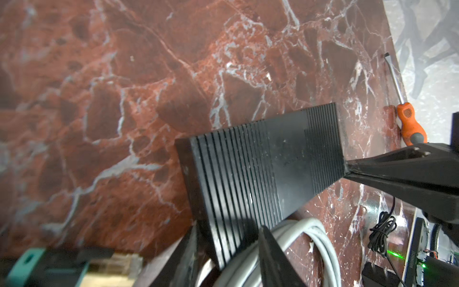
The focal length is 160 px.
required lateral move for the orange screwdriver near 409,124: right
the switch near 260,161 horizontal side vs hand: right
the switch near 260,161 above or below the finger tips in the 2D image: above
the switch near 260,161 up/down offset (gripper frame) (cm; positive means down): -3.4
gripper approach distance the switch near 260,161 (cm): 2.2
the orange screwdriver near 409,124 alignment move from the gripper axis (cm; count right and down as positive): 35.2, 2.1
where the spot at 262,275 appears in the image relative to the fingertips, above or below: below
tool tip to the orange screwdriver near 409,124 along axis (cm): 22.5
